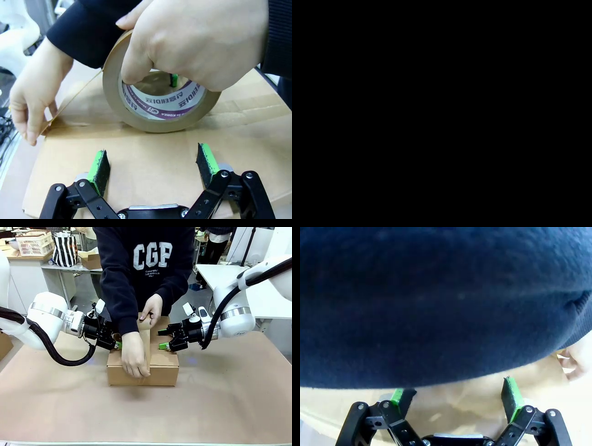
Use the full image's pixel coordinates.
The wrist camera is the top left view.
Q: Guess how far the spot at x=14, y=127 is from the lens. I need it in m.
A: It's 0.576 meters away.
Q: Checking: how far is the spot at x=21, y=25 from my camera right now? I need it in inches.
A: Its depth is about 17.2 inches.
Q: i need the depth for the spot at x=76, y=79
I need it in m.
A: 0.527 meters or so.
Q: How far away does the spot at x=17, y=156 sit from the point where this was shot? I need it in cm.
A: It's about 30.1 centimeters away.
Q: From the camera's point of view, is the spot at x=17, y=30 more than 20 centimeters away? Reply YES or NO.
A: YES
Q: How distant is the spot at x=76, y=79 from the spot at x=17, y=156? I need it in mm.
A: Somewhere around 322 millimeters.
